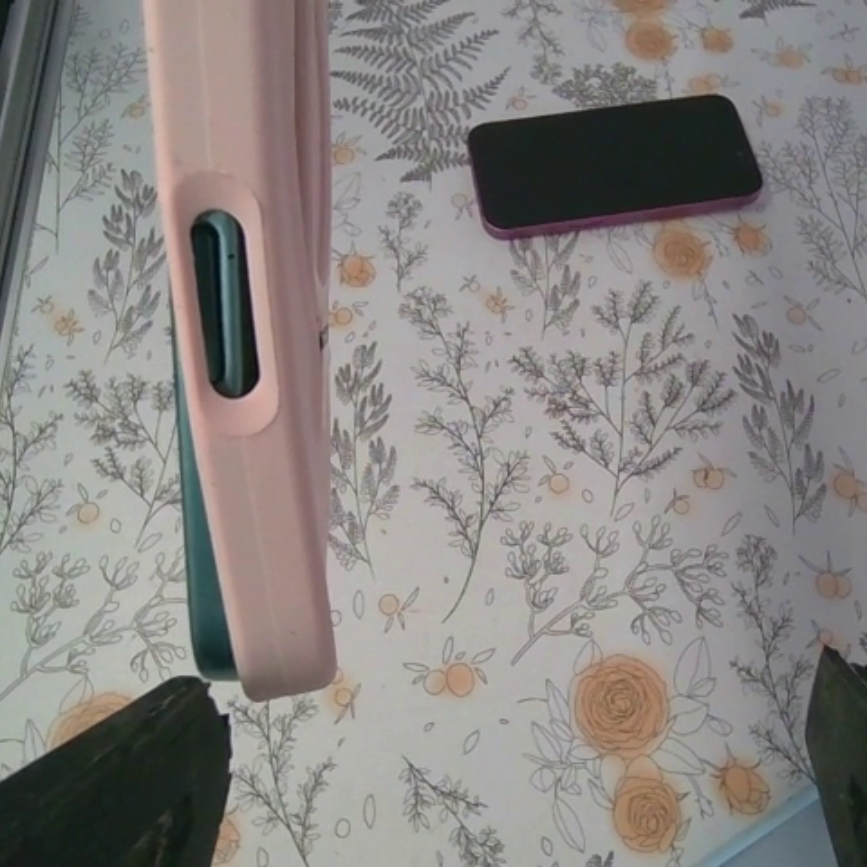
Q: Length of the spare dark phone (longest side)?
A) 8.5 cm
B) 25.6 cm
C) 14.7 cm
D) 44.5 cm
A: C
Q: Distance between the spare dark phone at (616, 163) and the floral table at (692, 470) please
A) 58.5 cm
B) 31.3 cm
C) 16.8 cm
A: C
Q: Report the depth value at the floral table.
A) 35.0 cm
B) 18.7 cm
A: A
